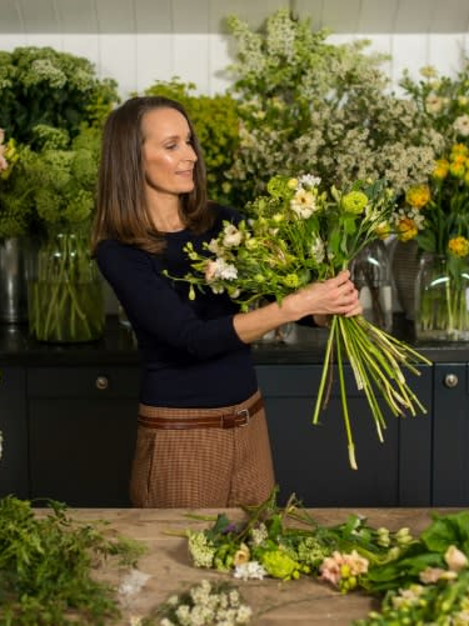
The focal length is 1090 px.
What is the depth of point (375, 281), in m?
3.44
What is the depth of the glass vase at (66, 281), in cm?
339.5
